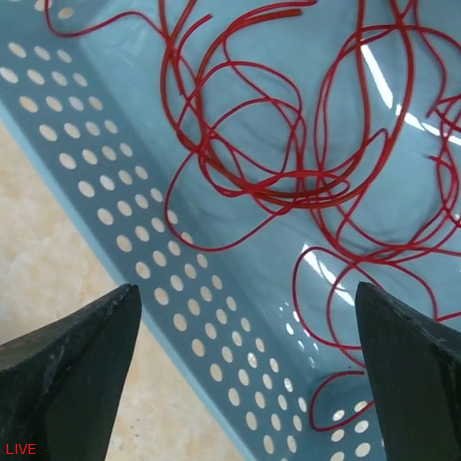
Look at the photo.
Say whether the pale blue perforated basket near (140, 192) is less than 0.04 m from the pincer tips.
nope

